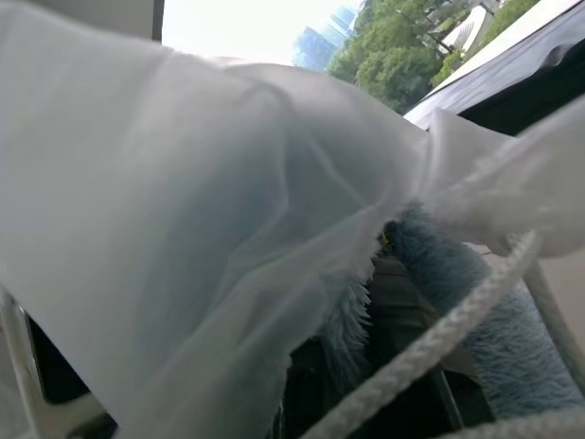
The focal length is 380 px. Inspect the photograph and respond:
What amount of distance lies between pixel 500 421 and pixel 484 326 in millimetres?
24

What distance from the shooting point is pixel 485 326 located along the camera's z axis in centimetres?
8.7

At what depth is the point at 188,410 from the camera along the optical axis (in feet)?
0.31

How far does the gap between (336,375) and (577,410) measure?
51 mm

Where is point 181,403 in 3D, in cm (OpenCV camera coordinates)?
(-3.0, 4.9, 9.9)

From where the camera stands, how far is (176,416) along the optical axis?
0.09 meters

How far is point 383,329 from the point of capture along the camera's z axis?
0.07 metres

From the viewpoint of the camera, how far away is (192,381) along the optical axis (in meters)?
0.10

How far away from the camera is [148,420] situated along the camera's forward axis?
0.09m

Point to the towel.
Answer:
(518, 345)

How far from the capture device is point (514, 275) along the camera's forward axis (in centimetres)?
8.4

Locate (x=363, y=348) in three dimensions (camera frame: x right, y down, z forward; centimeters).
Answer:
(1.3, 2.4, 6.9)

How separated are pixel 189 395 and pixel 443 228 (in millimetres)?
79

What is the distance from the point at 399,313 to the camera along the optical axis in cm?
7.1

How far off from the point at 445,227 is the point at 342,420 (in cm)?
5.2
